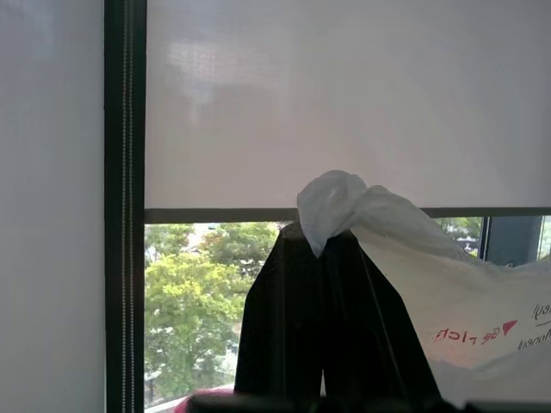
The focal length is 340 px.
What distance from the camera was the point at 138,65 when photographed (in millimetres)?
569

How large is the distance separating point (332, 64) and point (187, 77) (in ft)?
1.043

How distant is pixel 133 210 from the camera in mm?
591

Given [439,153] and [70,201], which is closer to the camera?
[70,201]

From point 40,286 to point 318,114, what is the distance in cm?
60.1

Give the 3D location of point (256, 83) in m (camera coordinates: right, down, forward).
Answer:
(-0.035, -0.252, 0.681)

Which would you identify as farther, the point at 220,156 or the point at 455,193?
the point at 455,193

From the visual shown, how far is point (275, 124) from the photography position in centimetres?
71.2

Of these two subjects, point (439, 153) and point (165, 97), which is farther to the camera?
point (439, 153)

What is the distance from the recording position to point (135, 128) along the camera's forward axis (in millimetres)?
578

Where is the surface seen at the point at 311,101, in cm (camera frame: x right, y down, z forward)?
(8.0, -23.2, 73.5)

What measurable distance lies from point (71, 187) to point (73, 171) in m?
0.024

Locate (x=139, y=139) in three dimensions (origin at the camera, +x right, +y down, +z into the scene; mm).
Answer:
(-234, -119, 587)

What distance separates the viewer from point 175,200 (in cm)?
65.7

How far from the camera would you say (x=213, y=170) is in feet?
2.223

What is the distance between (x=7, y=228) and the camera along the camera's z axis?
1.459 ft

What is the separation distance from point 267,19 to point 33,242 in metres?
0.568

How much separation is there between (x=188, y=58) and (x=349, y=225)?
62.9 centimetres

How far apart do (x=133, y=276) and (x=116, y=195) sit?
146mm

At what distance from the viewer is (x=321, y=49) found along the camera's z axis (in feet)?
2.358

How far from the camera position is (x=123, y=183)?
0.570 m
